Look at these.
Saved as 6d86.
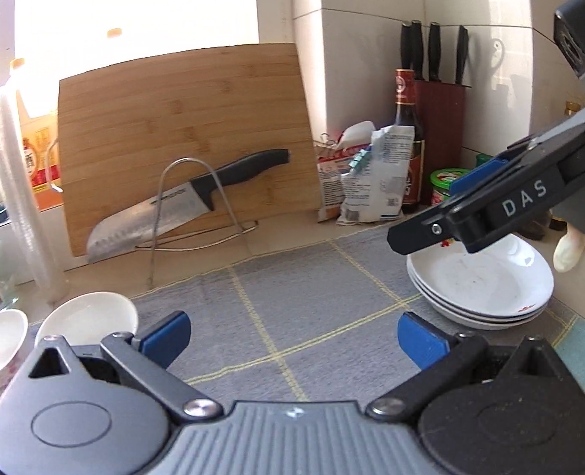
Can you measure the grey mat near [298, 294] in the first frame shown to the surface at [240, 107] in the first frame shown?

25.2 cm

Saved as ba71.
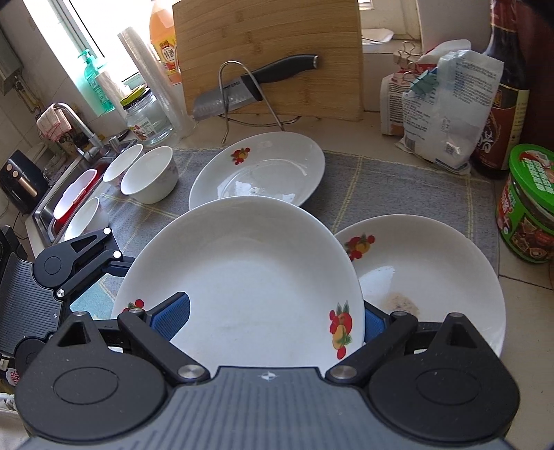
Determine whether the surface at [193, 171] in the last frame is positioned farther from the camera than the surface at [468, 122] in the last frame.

yes

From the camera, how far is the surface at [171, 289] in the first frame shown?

37.1 cm

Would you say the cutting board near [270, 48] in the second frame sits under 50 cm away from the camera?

yes

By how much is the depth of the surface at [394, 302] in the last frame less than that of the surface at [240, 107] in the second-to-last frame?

19.6 cm

